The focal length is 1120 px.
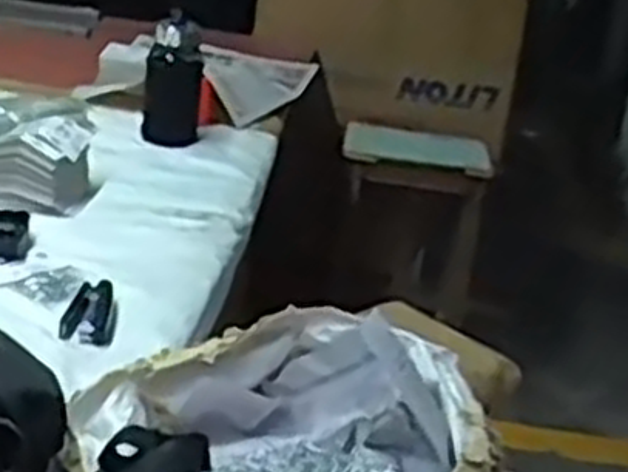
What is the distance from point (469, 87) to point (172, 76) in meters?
1.307

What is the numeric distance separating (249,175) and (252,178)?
1.1cm

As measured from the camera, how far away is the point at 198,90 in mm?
1684

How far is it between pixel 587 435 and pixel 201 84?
59.75 inches

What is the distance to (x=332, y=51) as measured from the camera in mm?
2658

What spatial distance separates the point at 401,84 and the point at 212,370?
1.930 metres

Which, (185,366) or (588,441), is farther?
(588,441)

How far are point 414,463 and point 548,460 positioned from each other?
1.867m

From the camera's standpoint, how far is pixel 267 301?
2.601 m

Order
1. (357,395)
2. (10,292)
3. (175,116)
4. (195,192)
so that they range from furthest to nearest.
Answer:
1. (175,116)
2. (195,192)
3. (10,292)
4. (357,395)

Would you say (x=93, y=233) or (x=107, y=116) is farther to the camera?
(x=107, y=116)

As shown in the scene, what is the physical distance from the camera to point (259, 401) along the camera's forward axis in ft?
2.883

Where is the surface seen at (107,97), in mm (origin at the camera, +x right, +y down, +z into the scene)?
(-345, -230, 1854)

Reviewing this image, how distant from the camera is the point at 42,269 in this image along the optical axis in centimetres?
113.5

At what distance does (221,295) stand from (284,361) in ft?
1.049

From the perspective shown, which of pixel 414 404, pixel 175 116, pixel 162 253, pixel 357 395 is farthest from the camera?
pixel 175 116

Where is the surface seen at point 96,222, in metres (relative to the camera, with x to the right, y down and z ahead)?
(-0.261, -0.016, 1.336)

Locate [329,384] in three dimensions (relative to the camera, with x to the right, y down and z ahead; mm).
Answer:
(12, 115, 877)

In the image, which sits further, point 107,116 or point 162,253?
point 107,116

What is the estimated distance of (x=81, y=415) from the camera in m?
0.830

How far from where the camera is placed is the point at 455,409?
0.710m

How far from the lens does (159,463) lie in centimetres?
70.1

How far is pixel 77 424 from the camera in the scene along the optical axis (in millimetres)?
831
